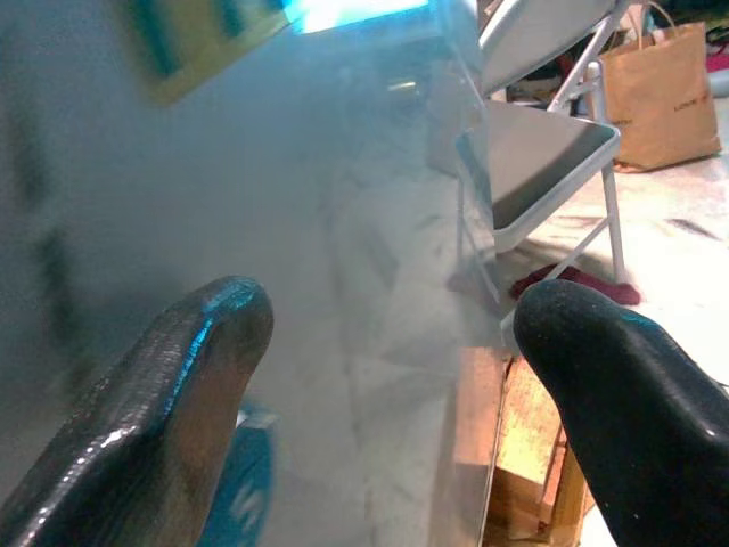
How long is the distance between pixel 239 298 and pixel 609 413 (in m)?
0.066

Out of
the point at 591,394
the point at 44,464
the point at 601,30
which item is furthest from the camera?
the point at 601,30

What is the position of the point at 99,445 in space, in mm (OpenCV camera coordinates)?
(-33, 21, 56)

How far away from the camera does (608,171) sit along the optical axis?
92.4cm

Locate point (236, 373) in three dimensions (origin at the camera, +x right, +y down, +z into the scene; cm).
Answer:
(-2.4, 1.8, 8.3)

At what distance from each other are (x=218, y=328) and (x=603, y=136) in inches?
38.27

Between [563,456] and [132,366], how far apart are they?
0.831 meters

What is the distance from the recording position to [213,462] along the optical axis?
74 mm

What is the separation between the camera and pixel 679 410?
6.0cm

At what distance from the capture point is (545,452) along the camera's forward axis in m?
0.707

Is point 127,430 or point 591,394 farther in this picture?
point 591,394

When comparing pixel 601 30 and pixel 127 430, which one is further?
pixel 601 30

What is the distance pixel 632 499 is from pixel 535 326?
3.4 cm

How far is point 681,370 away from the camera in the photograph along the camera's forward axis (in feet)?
0.210

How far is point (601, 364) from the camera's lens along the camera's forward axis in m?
0.076

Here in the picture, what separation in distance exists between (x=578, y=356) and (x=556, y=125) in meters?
0.972

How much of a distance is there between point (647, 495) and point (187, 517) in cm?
6.5

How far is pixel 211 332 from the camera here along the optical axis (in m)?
0.073

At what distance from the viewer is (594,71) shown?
0.892 m

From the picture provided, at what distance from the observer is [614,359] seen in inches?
2.87

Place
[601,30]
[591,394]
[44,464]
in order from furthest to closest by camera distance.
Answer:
[601,30], [591,394], [44,464]

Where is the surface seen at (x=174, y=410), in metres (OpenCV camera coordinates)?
(-0.026, 0.018, 0.061)
